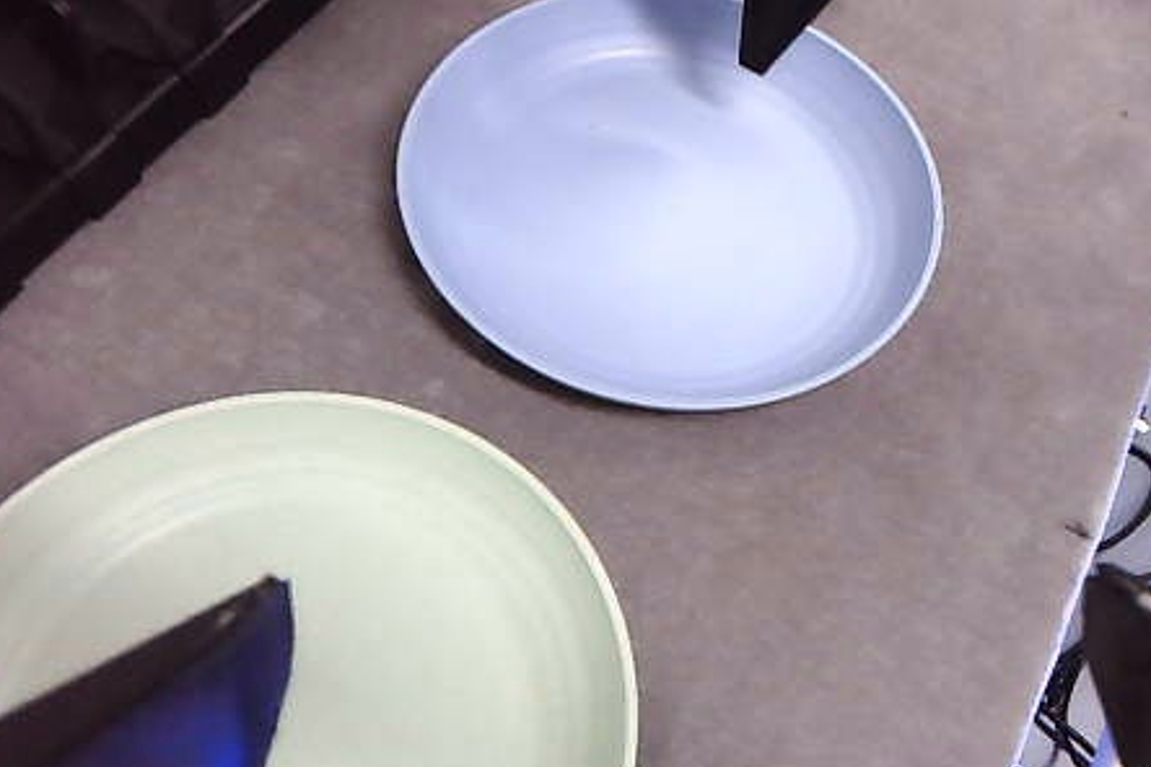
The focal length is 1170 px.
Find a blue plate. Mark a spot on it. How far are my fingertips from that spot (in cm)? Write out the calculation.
Where the fingertips would meet: at (700, 654), depth ≈ 12.3 cm
Blue plate: at (680, 229), depth ≈ 44.8 cm
Forward = object depth - fingertip depth = 44.8 - 12.3 = 32.5 cm
Right of the fingertips ≈ -0.5 cm
Down from the fingertips ≈ -8.4 cm
Distance = √(forward² + right² + down²) = √(32.5² + (-0.5)² + (-8.4)²) = 33.6 cm
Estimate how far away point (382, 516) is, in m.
0.366
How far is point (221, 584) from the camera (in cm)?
35.4
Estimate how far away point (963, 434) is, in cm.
41.7
